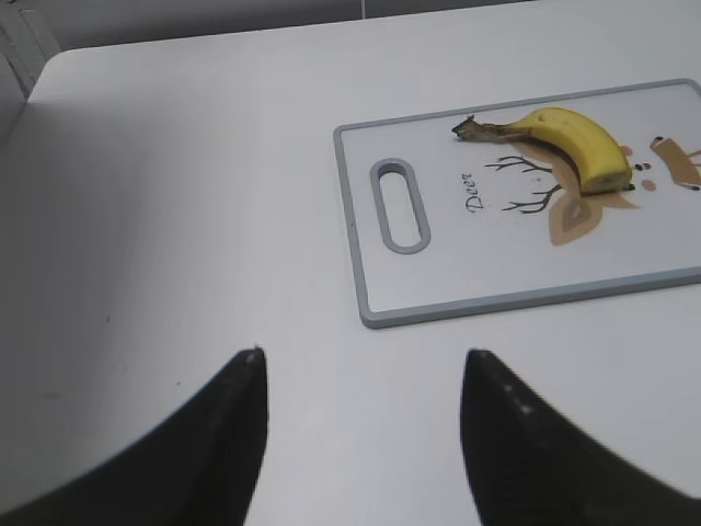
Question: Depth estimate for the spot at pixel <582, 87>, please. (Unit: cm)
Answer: Around 55.3 centimetres

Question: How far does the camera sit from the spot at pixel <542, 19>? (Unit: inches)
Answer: Around 25.1 inches

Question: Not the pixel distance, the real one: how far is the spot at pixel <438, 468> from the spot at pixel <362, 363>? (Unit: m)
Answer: Around 0.085 metres

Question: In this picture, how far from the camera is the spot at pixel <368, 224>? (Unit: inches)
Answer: Around 17.9 inches

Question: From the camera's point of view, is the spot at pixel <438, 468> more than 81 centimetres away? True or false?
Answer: False

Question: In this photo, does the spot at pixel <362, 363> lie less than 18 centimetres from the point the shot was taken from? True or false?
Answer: False

